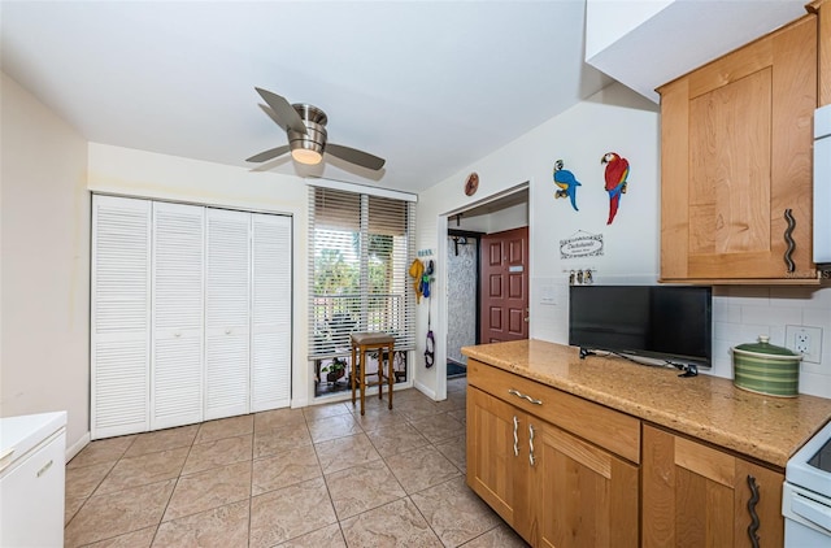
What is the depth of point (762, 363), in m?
1.145
